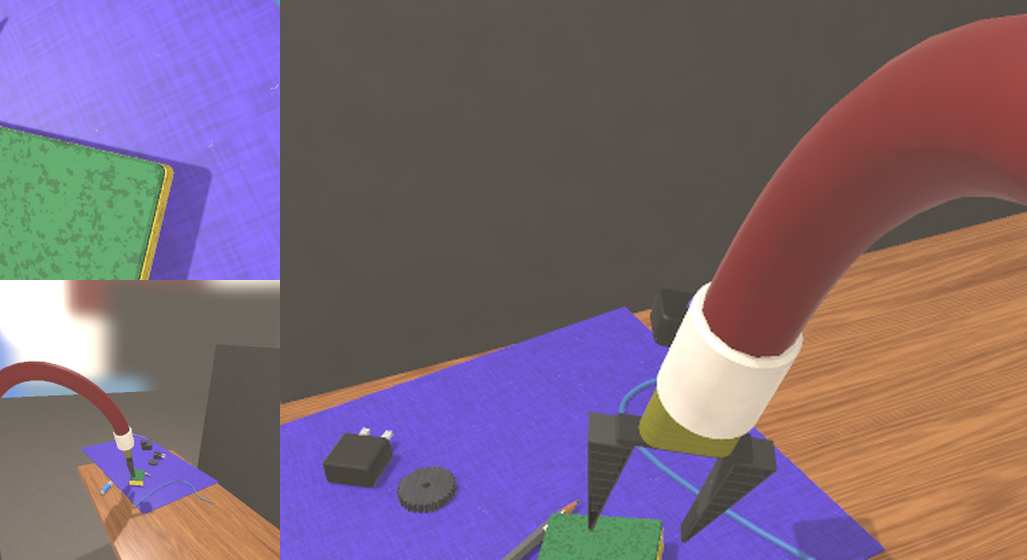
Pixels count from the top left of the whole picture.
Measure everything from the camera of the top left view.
1. Tell me how far into the scene the sponge at (24, 225) sits, measured from the camera. In centimetres, please. Number only.
17.6
2. Tell me how far into the scene the spot at (270, 216) sits, measured from the camera. In centimetres, please. Number only.
19.1
3. Tell me how far into the scene the spot at (145, 115) sits, measured from the camera. In centimetres, please. Number only.
20.0
4. Tell me how far into the scene the spot at (221, 80) sits, measured from the camera. In centimetres, please. Number only.
19.7
5. Tell me how far into the scene the spot at (19, 80) sits, measured from the camera. In centimetres, please. Number only.
20.9
6. Tell me how far into the scene the spot at (73, 38) sits, measured from the camera. In centimetres, please. Number only.
20.6
7. How far is the spot at (221, 80) located from the spot at (19, 80), in centimetres? Number only.
7.1
